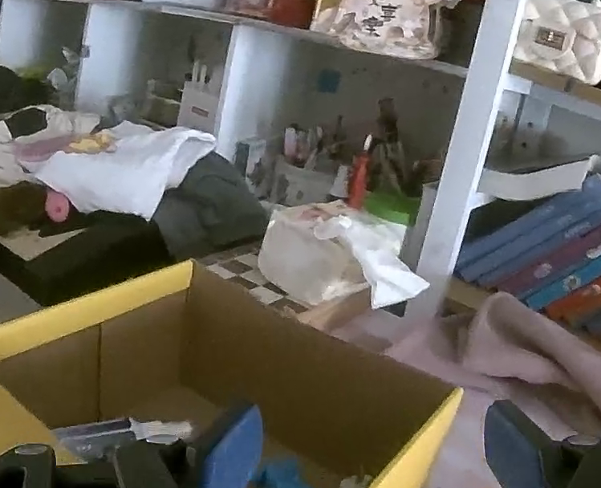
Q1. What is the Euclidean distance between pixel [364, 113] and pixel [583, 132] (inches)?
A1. 14.9 inches

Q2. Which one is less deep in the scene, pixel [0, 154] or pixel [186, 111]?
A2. pixel [0, 154]

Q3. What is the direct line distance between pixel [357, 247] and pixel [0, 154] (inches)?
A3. 22.6 inches

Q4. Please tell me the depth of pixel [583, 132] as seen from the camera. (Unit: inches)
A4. 31.9 inches

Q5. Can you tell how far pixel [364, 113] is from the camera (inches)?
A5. 40.2 inches

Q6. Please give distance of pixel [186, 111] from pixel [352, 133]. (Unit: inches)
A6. 11.6 inches

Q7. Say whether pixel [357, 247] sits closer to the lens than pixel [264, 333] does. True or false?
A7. false

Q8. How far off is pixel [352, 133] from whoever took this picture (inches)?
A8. 40.0 inches

